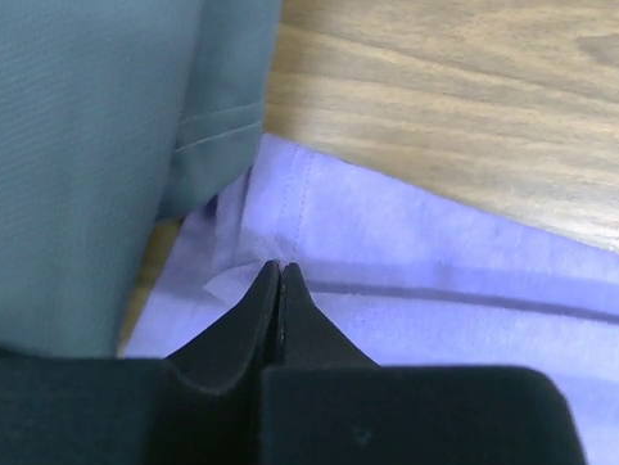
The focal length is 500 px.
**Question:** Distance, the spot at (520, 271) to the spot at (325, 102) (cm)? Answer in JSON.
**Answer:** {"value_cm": 9.4}

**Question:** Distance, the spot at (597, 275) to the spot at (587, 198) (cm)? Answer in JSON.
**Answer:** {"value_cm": 2.8}

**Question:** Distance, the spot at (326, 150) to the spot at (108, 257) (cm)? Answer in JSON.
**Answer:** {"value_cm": 10.1}

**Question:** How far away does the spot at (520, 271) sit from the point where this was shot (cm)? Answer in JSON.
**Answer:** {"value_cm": 18.1}

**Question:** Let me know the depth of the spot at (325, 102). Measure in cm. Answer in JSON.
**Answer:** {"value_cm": 18.8}

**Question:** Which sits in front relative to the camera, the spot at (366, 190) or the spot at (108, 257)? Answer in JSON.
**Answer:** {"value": "spot at (108, 257)"}

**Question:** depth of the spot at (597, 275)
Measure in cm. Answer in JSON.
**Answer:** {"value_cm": 18.0}

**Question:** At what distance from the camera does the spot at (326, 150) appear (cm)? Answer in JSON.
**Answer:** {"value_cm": 18.9}

